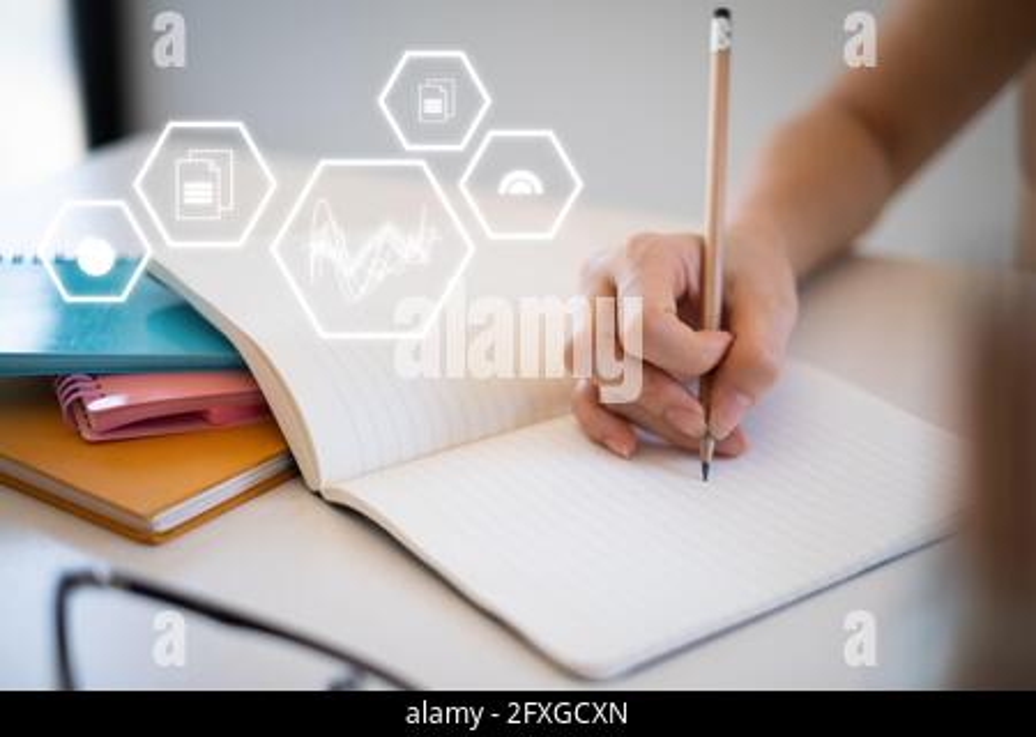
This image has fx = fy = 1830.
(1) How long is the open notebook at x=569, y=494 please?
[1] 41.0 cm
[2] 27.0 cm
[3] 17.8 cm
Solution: [2]
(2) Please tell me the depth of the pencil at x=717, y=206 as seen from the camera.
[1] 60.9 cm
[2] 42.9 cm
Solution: [1]
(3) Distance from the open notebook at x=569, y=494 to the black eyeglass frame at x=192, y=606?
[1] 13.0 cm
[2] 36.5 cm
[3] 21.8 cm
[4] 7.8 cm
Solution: [1]
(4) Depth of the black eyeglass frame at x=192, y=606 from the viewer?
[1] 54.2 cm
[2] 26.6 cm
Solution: [1]
